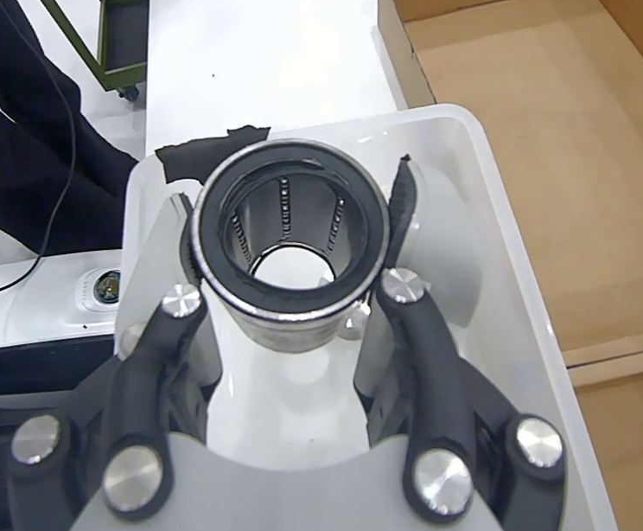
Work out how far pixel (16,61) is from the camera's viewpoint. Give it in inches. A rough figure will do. 23 inches
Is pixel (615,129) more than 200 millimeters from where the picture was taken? yes
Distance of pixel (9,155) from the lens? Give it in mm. 592 millimeters
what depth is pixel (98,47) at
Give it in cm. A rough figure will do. 97 centimeters
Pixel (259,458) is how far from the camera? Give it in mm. 267 millimeters
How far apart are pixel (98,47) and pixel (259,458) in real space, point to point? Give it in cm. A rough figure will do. 112 centimeters
